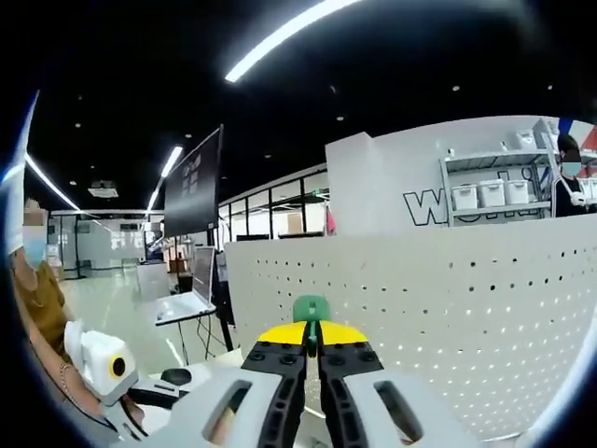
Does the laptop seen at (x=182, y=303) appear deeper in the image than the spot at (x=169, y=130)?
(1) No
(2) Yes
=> (1) No
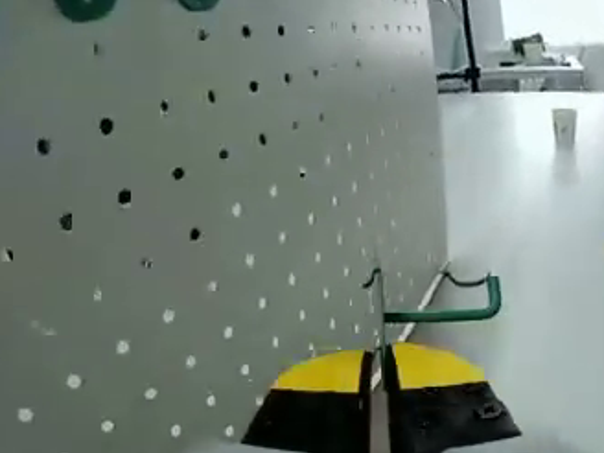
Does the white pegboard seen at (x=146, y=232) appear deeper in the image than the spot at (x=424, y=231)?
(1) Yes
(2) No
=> (2) No
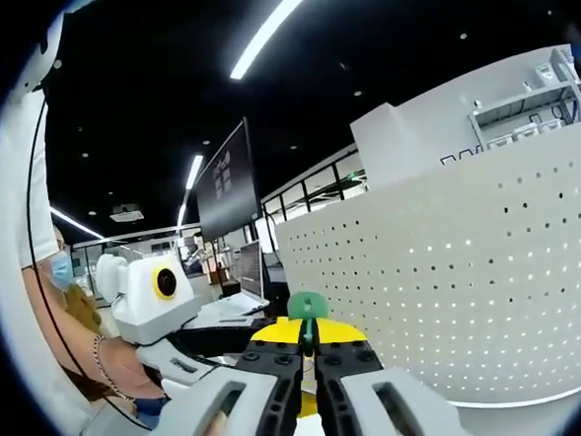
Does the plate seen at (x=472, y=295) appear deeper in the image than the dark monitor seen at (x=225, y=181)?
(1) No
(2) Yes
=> (1) No
